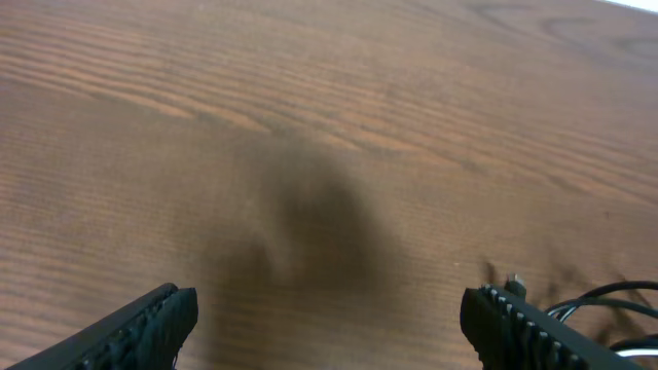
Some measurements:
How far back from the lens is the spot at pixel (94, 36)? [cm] 28.6
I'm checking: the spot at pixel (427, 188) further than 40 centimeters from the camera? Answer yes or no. no
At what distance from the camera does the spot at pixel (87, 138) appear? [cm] 23.8
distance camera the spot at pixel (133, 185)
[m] 0.226
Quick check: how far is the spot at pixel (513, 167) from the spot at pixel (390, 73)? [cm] 14.2
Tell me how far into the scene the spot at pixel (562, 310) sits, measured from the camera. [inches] 8.5
